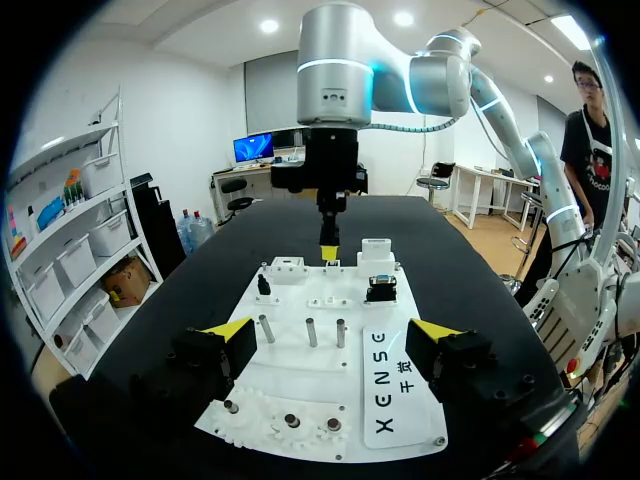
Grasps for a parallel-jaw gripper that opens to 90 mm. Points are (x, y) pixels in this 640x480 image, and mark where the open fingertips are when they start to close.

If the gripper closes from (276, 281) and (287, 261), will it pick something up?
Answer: Yes

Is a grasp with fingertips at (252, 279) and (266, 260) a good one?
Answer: No

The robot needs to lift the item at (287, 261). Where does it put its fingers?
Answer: [[267, 270], [310, 271]]

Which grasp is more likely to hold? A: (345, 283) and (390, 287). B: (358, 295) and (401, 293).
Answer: B

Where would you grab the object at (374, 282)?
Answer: [[356, 294], [405, 298]]

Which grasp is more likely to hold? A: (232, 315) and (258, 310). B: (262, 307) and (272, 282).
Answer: B

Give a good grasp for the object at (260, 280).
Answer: [[253, 297], [278, 291]]

